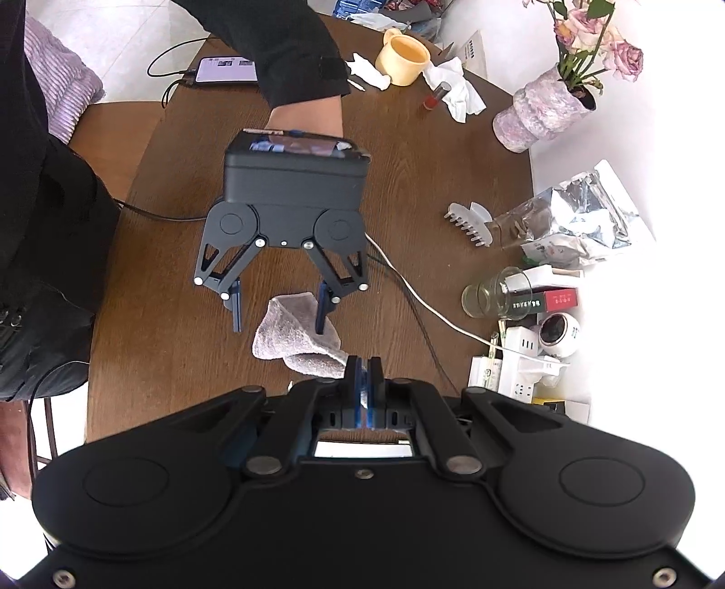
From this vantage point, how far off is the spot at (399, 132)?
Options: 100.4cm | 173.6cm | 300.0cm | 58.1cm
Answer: 58.1cm
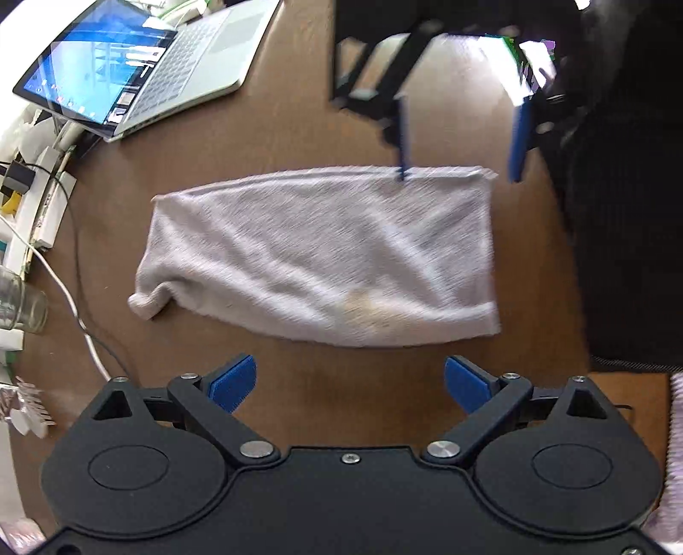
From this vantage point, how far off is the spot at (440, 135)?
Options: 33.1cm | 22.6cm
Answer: 22.6cm
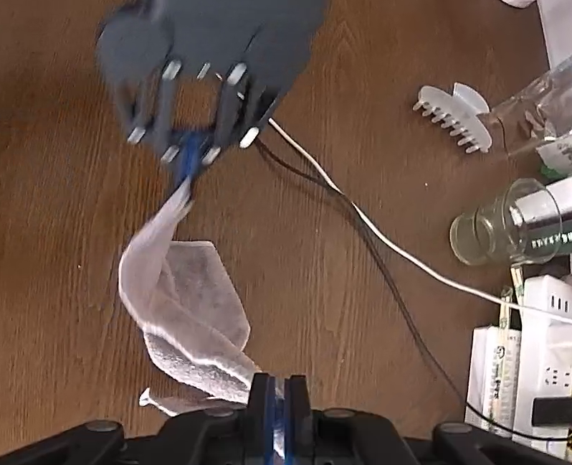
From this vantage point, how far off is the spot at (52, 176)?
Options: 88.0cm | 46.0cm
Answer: 46.0cm
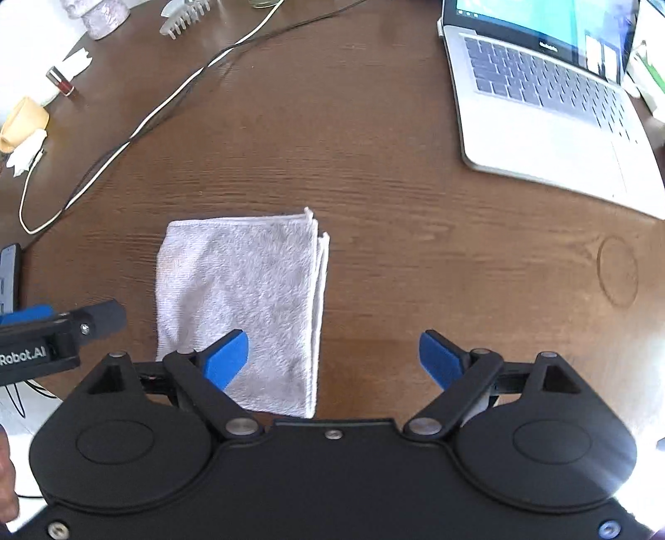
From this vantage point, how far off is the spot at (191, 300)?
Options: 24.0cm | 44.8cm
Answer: 24.0cm
